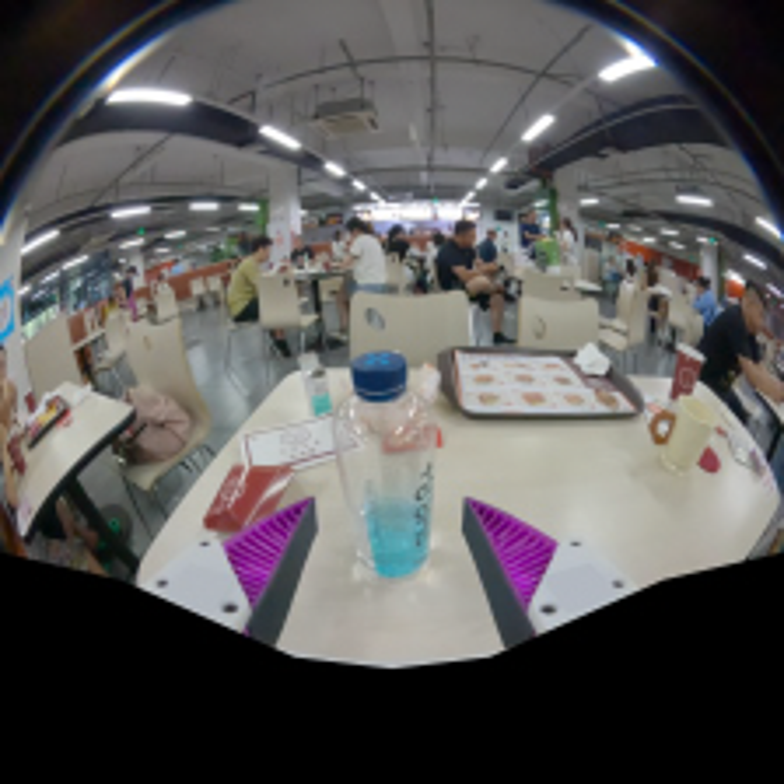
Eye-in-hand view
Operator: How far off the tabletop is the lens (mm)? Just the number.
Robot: 273
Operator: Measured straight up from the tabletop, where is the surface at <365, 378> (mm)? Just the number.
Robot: 199
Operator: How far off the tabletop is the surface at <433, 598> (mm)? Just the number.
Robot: 0
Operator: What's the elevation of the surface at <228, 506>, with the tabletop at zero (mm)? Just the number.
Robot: 44
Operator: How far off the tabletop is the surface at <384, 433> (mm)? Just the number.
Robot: 171
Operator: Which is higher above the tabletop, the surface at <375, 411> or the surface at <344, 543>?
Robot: surface at <375, 411>
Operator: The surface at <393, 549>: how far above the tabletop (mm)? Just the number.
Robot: 62
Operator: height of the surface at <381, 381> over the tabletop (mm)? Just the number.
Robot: 197
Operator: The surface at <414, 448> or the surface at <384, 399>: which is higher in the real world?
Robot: surface at <384, 399>
